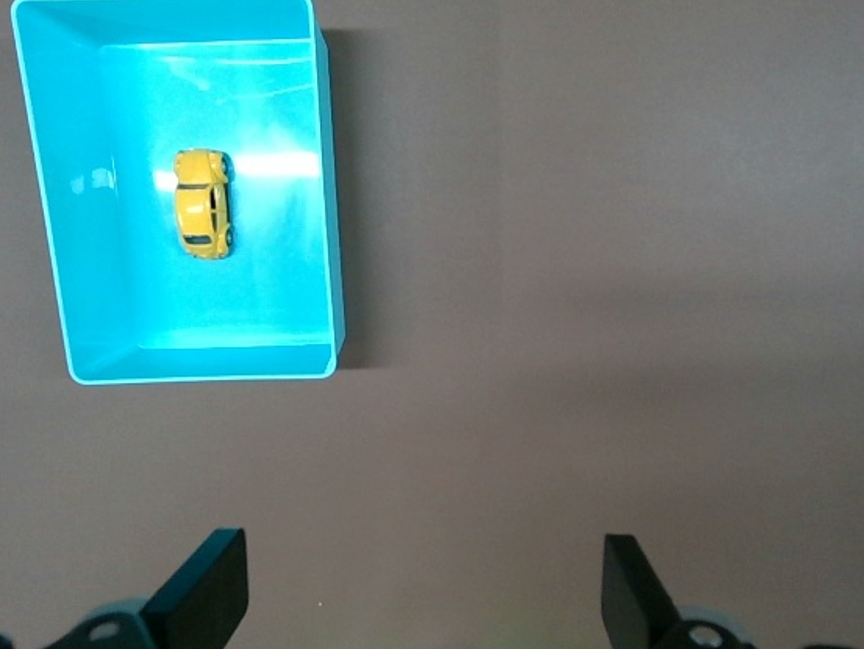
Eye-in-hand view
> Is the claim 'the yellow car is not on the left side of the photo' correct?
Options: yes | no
no
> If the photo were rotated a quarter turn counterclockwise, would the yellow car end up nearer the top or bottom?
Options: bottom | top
bottom
